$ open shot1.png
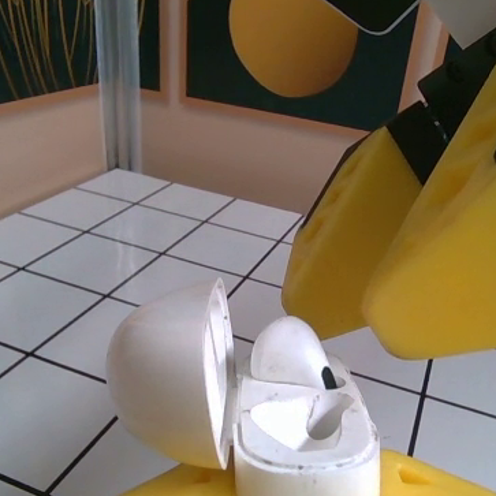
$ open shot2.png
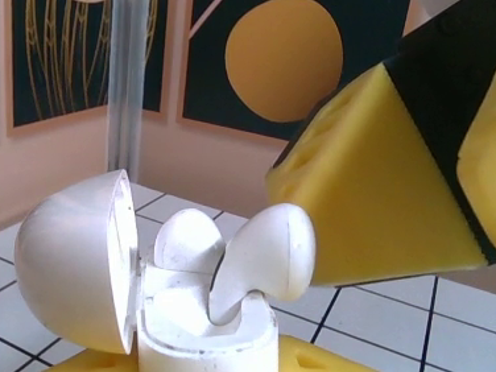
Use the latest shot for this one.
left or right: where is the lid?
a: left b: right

a

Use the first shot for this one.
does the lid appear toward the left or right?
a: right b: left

b

